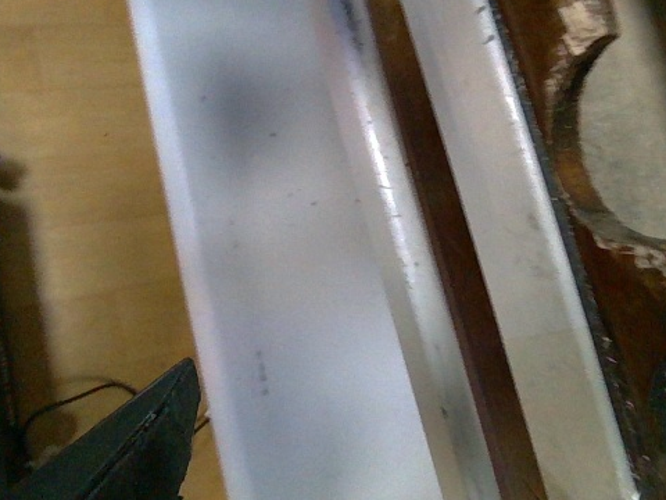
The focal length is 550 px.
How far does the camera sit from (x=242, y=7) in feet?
0.987

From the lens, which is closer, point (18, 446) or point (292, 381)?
point (292, 381)

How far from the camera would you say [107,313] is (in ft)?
3.151

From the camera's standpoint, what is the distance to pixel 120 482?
0.246ft

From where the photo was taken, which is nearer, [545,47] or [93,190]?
[545,47]

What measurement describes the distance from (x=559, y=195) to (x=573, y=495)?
0.067 meters

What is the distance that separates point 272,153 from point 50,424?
80.3cm

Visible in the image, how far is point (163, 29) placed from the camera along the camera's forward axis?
0.288m

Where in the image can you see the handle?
(411, 272)

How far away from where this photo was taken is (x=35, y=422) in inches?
35.06

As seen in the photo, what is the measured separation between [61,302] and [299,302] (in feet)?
2.603

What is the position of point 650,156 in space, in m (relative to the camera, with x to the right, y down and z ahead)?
(0.084, -0.025, 0.140)

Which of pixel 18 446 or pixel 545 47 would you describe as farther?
pixel 18 446

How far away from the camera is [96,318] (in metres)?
0.954

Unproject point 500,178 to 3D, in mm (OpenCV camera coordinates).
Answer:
(38, -16, 123)

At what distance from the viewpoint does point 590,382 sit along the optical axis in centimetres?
10.9

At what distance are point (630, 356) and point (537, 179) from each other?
4.0 cm

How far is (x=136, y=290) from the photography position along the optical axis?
3.218 ft
